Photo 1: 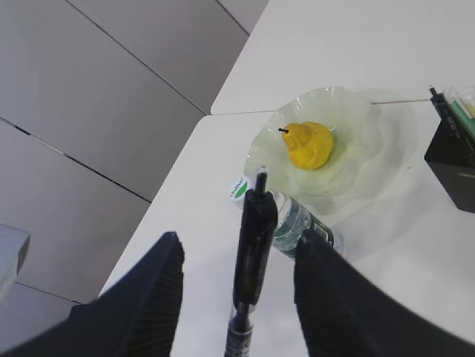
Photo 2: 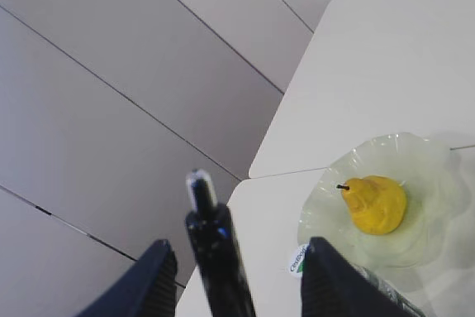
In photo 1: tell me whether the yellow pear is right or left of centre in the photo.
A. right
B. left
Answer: A.
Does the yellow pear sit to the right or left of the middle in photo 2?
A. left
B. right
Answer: B.
